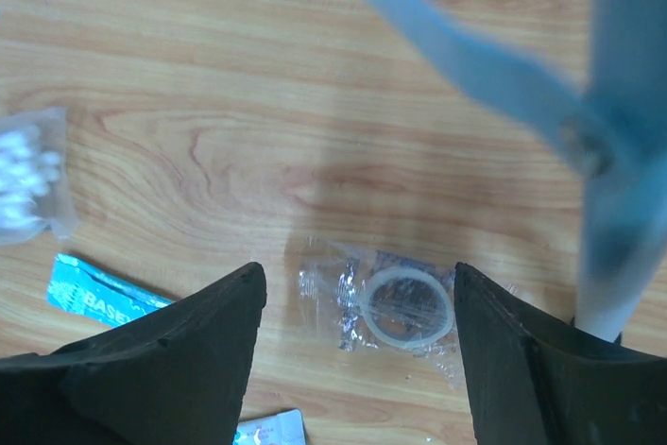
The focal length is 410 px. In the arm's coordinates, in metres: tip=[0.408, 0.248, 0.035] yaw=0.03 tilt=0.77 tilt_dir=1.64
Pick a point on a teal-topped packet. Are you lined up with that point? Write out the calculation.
Teal-topped packet: pixel (90, 293)
Going straight down, the gripper lands at: (358, 262)
Error right in the image ≈ -0.115 m
Error up in the image ≈ -0.014 m
Image right, in the arm's axes = (cos(yaw), sin(yaw)) = (cos(0.03), sin(0.03)) = (1.000, 0.030)
Image up, in the arm's axes = (-sin(yaw), cos(yaw)) = (-0.030, 1.000)
Move = error right × image right + error up × image up = -0.115 × (1.000, 0.030) + (-0.014) × (-0.030, 1.000) = (-0.115, -0.017) m
New position = tip + move = (0.408, 0.248) + (-0.115, -0.017) = (0.293, 0.231) m
Length of the move = √((-0.115)² + (-0.017)²) = 0.116 m
Lined up (within 0.02 m)? 0.116 ≥ 0.02, so no
